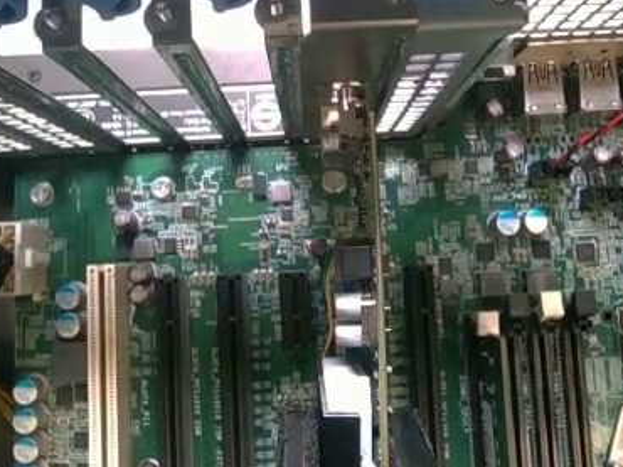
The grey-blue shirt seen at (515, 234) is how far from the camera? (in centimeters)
Not visible.
